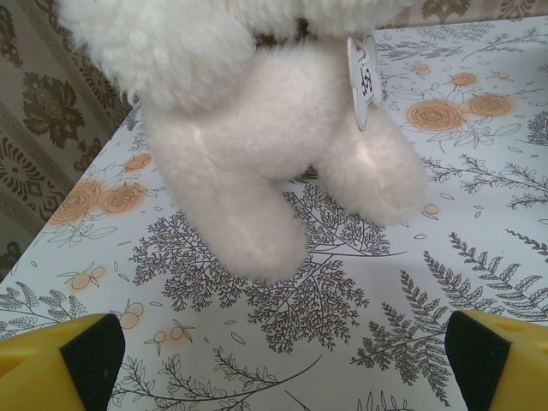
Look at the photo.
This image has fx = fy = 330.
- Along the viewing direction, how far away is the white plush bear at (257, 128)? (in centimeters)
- About 13.6 cm.
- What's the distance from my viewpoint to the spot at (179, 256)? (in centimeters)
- About 20.4 cm.
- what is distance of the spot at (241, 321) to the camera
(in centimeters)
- About 17.1 cm.
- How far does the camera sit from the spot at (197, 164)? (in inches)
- About 5.7 in.
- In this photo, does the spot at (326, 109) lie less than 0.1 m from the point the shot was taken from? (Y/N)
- N.
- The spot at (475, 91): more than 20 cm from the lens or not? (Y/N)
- Y.
